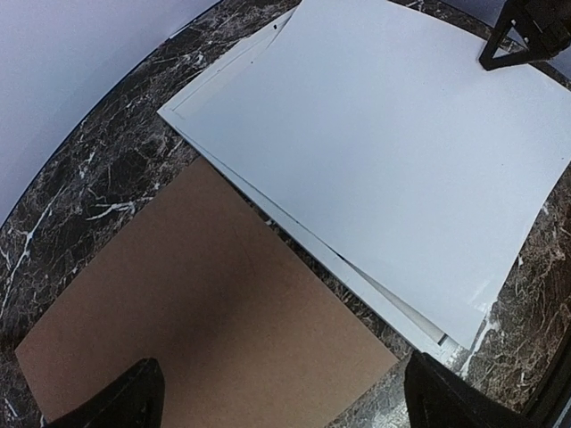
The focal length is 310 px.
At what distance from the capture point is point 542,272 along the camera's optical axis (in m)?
0.24

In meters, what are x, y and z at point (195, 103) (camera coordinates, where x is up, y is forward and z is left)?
(0.143, 0.368, 0.105)

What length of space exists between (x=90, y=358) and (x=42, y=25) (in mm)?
451

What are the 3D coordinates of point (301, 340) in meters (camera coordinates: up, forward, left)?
(-0.114, 0.262, -0.021)

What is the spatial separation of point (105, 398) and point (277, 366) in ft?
0.72

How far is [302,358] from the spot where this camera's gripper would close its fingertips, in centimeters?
18.2

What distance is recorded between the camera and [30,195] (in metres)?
0.39

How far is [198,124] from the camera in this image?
0.36 meters

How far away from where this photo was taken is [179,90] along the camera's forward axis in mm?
394

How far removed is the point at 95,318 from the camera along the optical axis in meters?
0.30

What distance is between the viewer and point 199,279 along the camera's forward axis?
0.973 feet

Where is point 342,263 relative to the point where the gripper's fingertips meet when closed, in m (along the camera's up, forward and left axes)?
(0.010, 0.182, -0.057)

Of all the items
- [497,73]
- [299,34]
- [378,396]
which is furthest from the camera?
[299,34]

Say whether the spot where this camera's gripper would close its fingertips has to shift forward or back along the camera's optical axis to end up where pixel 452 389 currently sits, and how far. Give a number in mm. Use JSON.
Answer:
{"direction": "back", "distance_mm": 29}

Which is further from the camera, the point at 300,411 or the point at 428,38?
the point at 428,38

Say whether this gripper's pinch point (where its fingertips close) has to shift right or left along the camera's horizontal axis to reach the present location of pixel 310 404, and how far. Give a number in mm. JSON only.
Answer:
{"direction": "right", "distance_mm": 27}

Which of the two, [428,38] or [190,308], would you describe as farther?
[428,38]

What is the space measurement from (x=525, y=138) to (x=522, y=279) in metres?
0.15

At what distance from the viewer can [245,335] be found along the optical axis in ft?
0.89

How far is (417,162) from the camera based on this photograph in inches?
11.74

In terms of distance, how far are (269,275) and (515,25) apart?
356 millimetres

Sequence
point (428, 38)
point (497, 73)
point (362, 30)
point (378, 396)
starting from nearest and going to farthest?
1. point (378, 396)
2. point (497, 73)
3. point (428, 38)
4. point (362, 30)

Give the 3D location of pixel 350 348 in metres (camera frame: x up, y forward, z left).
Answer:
(-0.120, 0.253, -0.065)

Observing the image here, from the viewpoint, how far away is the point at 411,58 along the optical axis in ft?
1.06

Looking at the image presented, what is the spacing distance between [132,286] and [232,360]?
0.450 feet

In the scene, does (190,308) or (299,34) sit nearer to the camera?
(190,308)

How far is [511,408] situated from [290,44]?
518 millimetres
